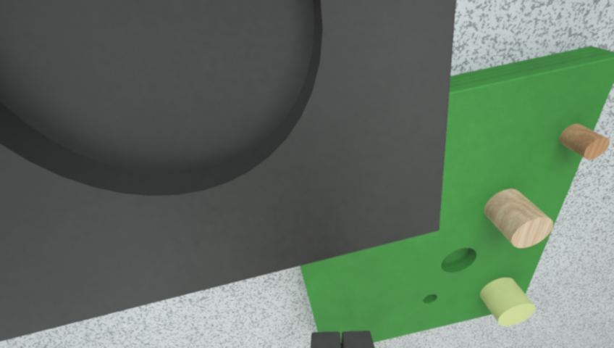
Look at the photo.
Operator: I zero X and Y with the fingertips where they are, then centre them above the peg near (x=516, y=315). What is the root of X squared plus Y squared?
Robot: ~12.5 cm
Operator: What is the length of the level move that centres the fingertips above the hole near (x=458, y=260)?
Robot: ~8.1 cm
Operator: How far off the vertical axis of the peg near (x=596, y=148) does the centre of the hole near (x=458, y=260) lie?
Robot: ~7.9 cm
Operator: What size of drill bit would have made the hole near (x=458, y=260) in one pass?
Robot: ~2.0 cm
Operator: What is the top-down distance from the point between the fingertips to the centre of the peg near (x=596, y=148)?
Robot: ~11.7 cm
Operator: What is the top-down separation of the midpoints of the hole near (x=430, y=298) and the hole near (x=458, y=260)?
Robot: ~3.4 cm
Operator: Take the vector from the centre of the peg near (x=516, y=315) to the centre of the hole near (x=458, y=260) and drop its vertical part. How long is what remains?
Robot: ~4.7 cm
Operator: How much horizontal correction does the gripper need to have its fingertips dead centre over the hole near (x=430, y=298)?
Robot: ~8.9 cm
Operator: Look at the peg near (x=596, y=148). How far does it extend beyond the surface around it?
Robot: ~1.2 cm
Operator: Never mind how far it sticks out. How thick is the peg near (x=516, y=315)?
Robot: ~2.1 cm
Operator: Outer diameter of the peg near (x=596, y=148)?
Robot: ~1.0 cm
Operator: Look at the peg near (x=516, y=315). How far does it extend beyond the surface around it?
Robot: ~1.7 cm
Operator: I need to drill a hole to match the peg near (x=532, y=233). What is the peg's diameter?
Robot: ~1.8 cm
